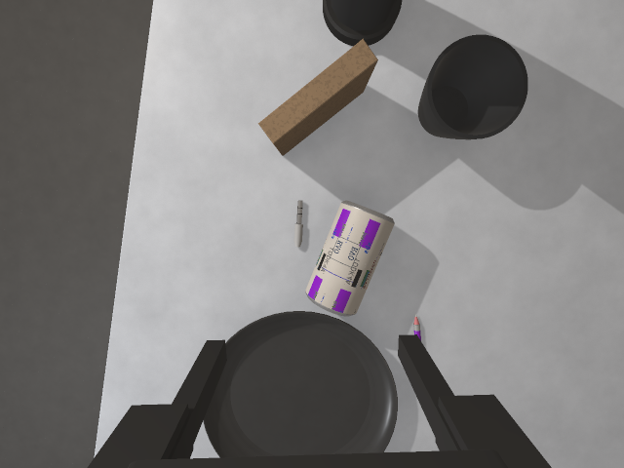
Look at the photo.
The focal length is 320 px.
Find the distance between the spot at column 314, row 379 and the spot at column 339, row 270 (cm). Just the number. 17
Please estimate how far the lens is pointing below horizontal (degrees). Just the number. 84
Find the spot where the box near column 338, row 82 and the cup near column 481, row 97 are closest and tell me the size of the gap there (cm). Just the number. 5
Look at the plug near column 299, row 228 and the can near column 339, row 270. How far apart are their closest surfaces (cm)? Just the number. 3
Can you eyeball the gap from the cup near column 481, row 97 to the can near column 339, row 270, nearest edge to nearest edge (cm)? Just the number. 10
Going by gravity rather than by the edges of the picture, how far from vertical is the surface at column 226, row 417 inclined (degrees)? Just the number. 69
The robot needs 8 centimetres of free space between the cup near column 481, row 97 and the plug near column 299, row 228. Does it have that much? Yes
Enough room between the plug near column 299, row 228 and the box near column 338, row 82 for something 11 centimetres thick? No
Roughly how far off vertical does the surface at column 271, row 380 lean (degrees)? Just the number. 90
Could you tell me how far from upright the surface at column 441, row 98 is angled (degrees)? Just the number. 90
